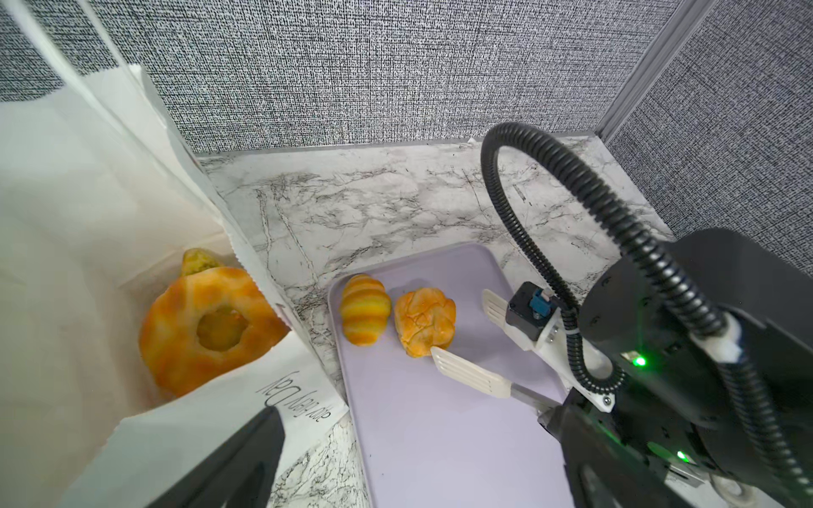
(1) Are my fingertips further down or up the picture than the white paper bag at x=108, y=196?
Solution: In the picture, the fingertips appear further down.
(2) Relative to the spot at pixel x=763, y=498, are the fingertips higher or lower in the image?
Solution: In the image, the fingertips appear higher than the spot at pixel x=763, y=498.
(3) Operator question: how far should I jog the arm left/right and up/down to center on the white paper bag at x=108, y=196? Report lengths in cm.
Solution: The move is 23.1 cm left and 3.2 cm up.
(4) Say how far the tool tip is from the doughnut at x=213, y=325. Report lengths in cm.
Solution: It measures 23.6 cm.
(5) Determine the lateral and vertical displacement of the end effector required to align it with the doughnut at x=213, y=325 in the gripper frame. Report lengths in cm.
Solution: The alignment correction needed for the doughnut at x=213, y=325 in the gripper frame is 17.8 cm left and 7.1 cm down.
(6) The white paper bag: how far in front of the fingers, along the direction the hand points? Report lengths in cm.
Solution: Looks like 15.2 cm.
